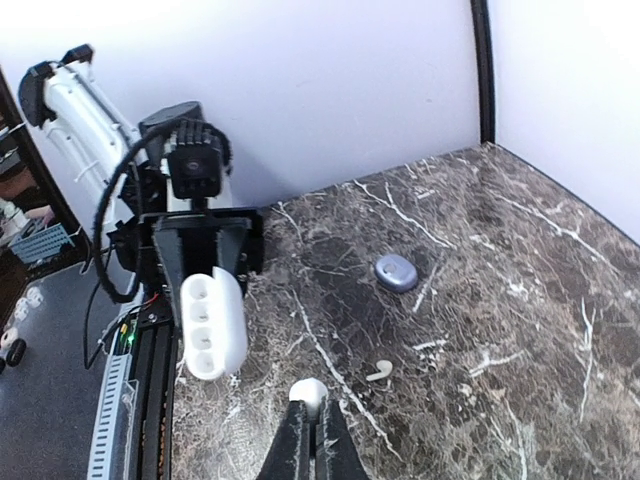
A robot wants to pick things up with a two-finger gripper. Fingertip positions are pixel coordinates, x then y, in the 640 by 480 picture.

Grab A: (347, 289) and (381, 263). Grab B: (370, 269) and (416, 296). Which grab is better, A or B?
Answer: B

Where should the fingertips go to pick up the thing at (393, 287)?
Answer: [[364, 281], [428, 276]]

